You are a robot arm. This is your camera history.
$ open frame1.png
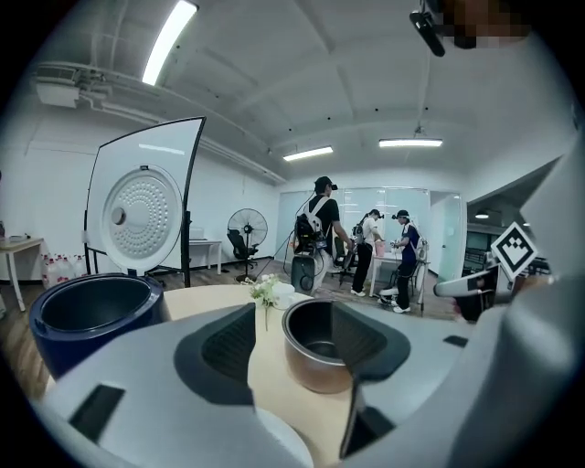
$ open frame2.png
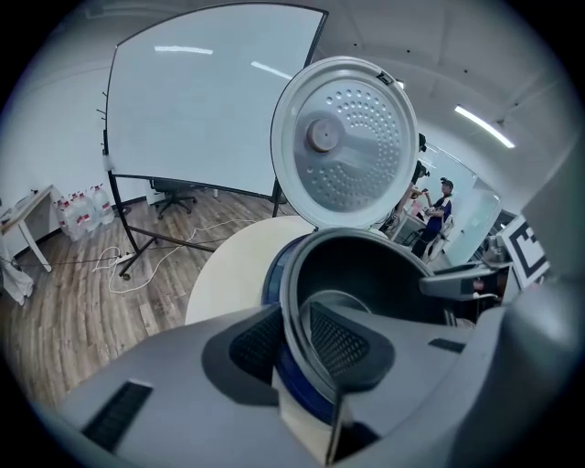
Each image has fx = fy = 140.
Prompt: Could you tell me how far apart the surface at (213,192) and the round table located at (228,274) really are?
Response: 8.2 feet

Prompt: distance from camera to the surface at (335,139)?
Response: 0.5 feet

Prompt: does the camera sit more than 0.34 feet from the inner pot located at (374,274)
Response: yes

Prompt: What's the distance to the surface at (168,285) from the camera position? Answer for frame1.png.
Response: 5.8 feet

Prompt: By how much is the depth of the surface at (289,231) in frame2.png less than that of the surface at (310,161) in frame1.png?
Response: 11.1 feet

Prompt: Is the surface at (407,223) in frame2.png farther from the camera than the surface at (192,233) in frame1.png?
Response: yes

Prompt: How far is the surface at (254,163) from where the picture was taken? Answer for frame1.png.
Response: 10.4 feet

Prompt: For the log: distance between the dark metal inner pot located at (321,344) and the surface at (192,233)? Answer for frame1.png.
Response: 9.0 feet

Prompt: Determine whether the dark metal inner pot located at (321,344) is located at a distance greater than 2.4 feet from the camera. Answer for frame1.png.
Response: no

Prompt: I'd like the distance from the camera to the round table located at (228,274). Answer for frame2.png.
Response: 1.1 feet

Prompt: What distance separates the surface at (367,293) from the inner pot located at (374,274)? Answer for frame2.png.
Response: 0.1 feet

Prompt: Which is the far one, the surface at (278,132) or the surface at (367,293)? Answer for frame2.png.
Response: the surface at (367,293)

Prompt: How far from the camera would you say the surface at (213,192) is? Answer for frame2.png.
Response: 7.5 feet

